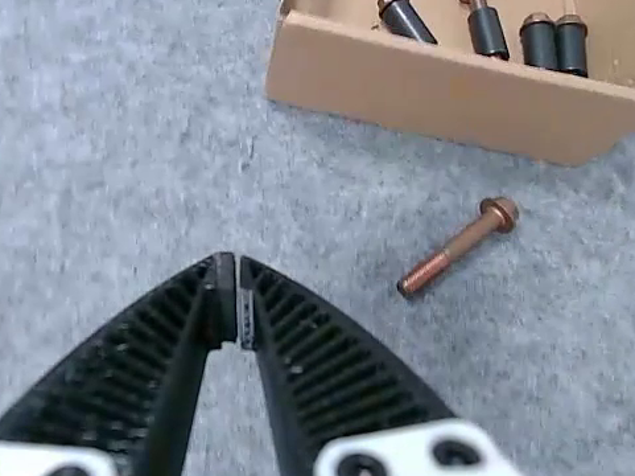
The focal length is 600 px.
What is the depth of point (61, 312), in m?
0.25
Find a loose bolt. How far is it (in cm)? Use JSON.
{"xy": [460, 246], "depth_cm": 27.0}
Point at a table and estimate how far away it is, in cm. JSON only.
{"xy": [53, 56], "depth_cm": 31.1}
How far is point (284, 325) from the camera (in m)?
0.11
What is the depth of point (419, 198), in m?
0.29
